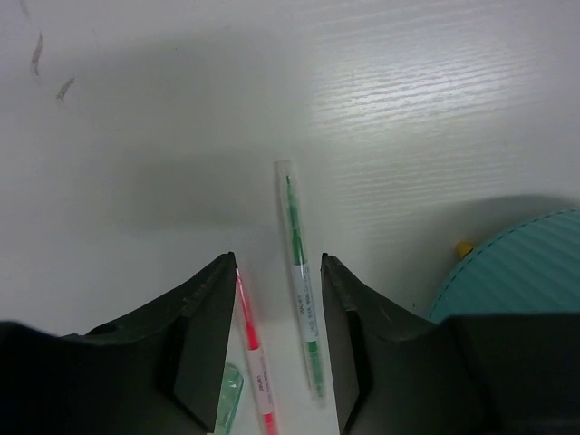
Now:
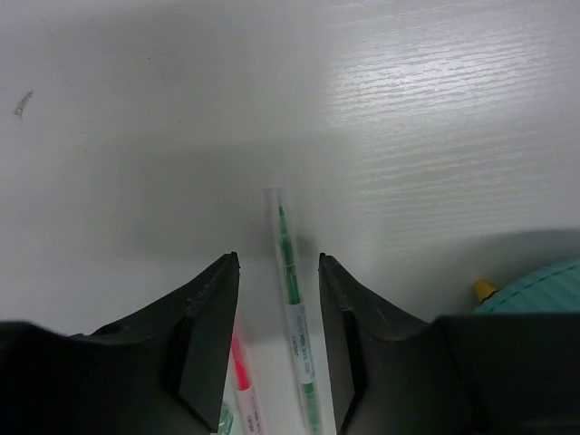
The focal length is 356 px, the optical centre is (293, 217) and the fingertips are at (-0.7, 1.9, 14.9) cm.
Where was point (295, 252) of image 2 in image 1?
[300, 217]
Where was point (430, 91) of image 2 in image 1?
[416, 92]
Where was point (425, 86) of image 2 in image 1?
[411, 89]
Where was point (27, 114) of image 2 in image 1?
[67, 100]
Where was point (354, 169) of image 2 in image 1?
[344, 162]
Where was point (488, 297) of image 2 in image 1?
[468, 253]
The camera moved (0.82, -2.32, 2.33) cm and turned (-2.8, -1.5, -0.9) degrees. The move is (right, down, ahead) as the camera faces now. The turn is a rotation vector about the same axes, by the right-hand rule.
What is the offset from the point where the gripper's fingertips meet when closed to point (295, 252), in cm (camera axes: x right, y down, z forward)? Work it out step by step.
Same point in image 1: (300, 217)
Lens distortion: small
Corrected for the turn = (300, 217) rotated by (2.8, 1.5, 0.9) degrees = (309, 200)
Disparity in y = 200 - 252 = -52 px
Pixels from centre = 200 - 217 = -17 px
Depth = (focal length * move down - pixels from centre * move ahead) / disparity = (356 * (-2.32) - (-17) * 2.33) / (-52) = (-825.92 - (-39.61)) / (-52) = -786.31 / (-52) = 15.1 cm
Right of the camera = (x - centre x) * depth / focal length = (295 - 293) * 15.1 / 356 = 0.1 cm
Down from the camera = (y - centre y) * depth / focal length = (252 - 217) * 15.1 / 356 = 1.5 cm
From the fingertips = (right, down, depth) - fingertips = (0.1, 1.5, 15.1) - (-0.7, 1.9, 14.9) = (0.8, -0.4, 0.2) cm
Between the fingers? yes
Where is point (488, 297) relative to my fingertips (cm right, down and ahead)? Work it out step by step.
Same point in image 1: (468, 253)
Lens distortion: small
Corrected for the turn = (468, 253) rotated by (2.8, 1.5, 0.9) degrees = (479, 239)
Disparity in y = 239 - 297 = -58 px
Pixels from centre = 239 - 217 = 22 px
Depth = (focal length * move down - pixels from centre * move ahead) / disparity = (356 * (-2.32) - 22 * 2.33) / (-58) = (-825.92 - 51.26) / (-58) = -877.18 / (-58) = 15.1 cm
Right of the camera = (x - centre x) * depth / focal length = (488 - 293) * 15.1 / 356 = 8.3 cm
Down from the camera = (y - centre y) * depth / focal length = (297 - 217) * 15.1 / 356 = 3.4 cm
From the fingertips = (right, down, depth) - fingertips = (8.3, 3.4, 15.1) - (-0.7, 1.9, 14.9) = (9.0, 1.5, 0.2) cm
Between the fingers? no
